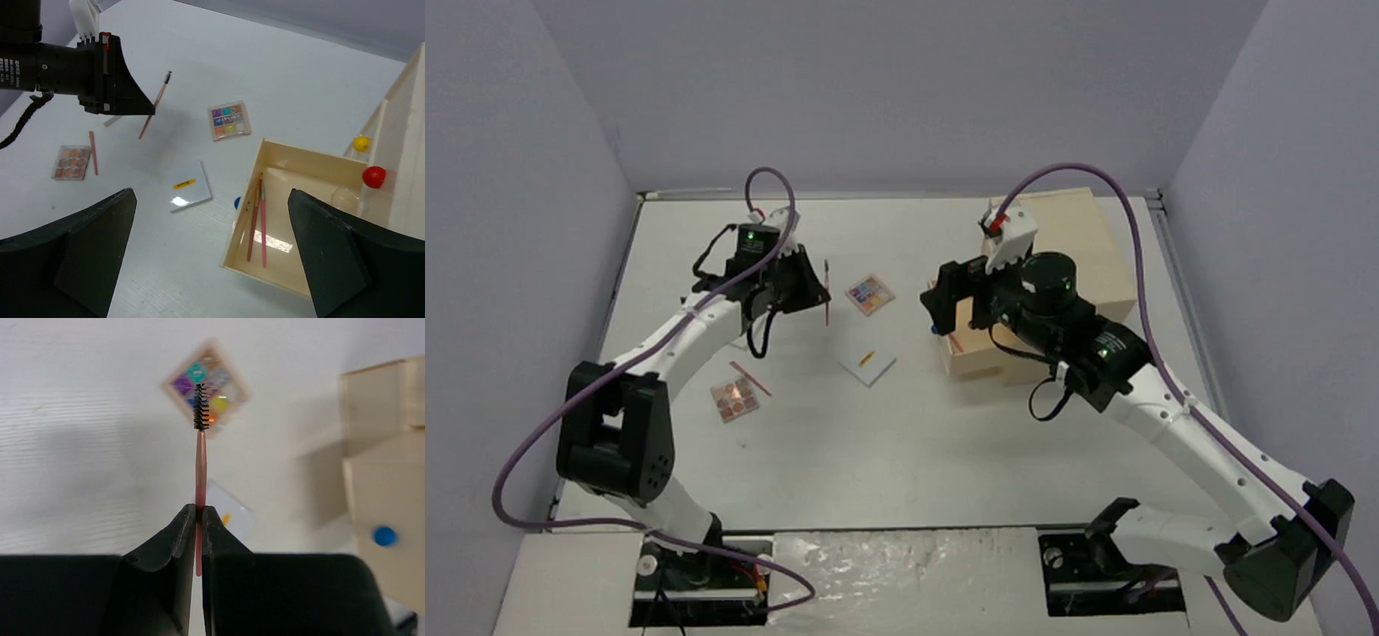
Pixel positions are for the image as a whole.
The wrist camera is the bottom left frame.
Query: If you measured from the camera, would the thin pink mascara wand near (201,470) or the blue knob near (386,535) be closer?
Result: The closer one is the thin pink mascara wand.
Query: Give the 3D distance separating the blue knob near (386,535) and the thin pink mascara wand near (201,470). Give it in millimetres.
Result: It comes to 202 mm.
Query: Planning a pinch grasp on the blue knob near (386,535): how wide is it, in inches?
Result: I'd estimate 0.9 in.
